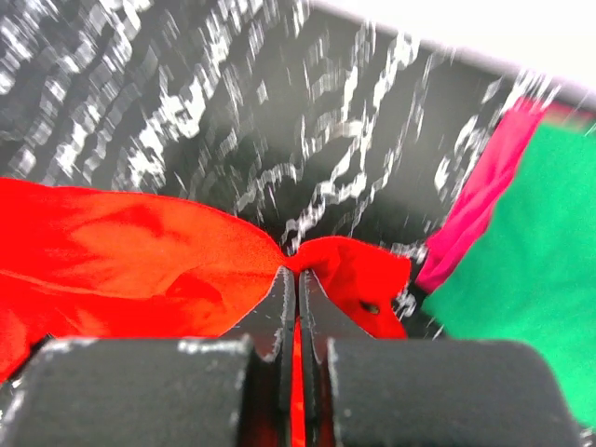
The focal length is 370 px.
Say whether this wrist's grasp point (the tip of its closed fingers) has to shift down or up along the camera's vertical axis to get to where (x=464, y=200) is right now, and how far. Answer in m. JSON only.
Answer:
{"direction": "up", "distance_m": 0.047}

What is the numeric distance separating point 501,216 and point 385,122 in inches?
6.25

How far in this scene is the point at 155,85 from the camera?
18.23 inches

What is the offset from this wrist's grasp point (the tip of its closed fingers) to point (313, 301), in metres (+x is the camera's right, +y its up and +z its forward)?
(0.005, -0.002, -0.044)

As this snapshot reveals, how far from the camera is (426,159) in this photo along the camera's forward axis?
39.8 cm

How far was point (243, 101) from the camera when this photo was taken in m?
0.44

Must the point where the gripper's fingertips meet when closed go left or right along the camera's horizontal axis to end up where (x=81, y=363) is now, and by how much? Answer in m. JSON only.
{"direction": "left", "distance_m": 0.018}

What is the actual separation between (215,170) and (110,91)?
0.19 metres

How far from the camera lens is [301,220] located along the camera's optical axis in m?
0.41

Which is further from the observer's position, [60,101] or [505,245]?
[60,101]

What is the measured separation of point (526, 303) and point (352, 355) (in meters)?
0.35

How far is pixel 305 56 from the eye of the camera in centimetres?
43.6

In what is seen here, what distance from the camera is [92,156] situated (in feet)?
1.52

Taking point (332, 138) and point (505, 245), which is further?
point (332, 138)

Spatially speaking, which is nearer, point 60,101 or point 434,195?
point 434,195

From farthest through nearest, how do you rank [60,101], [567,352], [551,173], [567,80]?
[60,101] → [567,80] → [551,173] → [567,352]

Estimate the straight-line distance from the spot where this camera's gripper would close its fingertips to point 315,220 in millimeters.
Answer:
262

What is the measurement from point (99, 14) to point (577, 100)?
1.965ft

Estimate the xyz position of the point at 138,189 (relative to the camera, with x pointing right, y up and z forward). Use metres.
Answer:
(-0.202, 0.047, 0.449)

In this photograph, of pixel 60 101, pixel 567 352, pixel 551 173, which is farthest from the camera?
pixel 60 101

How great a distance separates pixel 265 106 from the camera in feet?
1.43

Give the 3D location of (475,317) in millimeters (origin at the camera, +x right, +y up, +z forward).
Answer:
(156, -80, 325)

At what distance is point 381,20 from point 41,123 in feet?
1.50

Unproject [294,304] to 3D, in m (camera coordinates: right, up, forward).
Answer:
(-0.002, -0.022, 0.105)

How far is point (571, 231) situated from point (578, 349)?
102 mm

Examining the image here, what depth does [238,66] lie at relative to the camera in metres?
0.45

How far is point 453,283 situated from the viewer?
0.34 m
